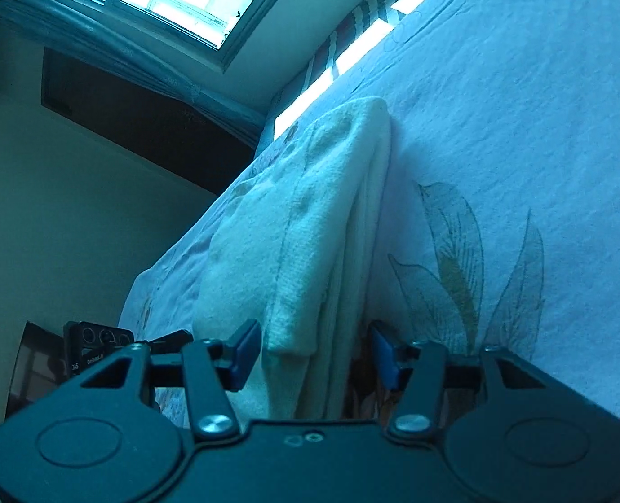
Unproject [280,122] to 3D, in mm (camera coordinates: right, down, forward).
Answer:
(-147, -639, 1564)

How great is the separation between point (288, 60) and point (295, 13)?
12.67 inches

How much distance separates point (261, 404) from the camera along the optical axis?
14.0 centimetres

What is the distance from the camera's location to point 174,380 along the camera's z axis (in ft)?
0.285

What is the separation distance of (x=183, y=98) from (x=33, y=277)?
1723 millimetres

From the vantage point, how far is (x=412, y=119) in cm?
18.4

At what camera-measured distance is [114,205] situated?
240.8cm

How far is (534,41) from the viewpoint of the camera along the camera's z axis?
0.372ft

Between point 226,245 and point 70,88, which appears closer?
point 226,245

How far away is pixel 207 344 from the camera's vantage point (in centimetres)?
9.7

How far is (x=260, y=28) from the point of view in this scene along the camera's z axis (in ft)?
5.220

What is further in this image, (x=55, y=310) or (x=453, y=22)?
(x=55, y=310)

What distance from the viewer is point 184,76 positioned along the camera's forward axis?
1824 mm

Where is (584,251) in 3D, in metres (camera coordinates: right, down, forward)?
(0.085, 0.000, 0.077)

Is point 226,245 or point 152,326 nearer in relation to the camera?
point 226,245

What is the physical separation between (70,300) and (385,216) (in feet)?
8.562

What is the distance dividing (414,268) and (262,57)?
2.028m
